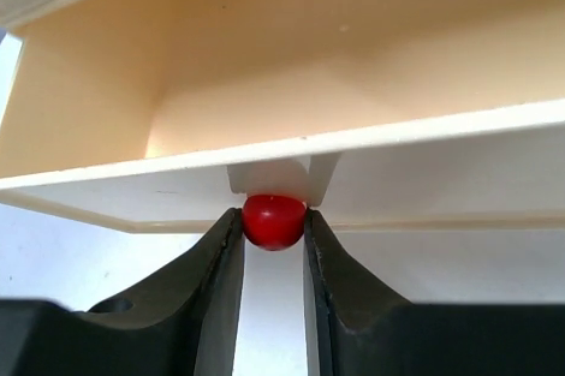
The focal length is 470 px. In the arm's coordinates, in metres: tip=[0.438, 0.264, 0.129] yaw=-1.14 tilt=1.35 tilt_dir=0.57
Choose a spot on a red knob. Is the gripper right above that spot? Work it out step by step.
Red knob: at (273, 219)
Spot straight below the gripper: (274, 221)
Gap right in the picture ≈ 0.008 m
Gap up in the picture ≈ -0.004 m
Picture right, in the arm's axes = (cos(yaw), sin(yaw)) = (cos(-1.14), sin(-1.14)) = (0.418, -0.909)
Picture up, in the arm's axes = (-sin(yaw), cos(yaw)) = (0.909, 0.418)
Move = gap right × picture right + gap up × picture up = 0.008 × (0.418, -0.909) + (-0.004) × (0.909, 0.418) = (0.000, -0.009) m
Target = tip + move = (0.438, 0.264) + (0.000, -0.009) = (0.438, 0.255) m
Distance to move = √(0.000² + (-0.009)²) = 0.009 m
Lined up (within 0.02 m)? 0.009 < 0.02, so yes
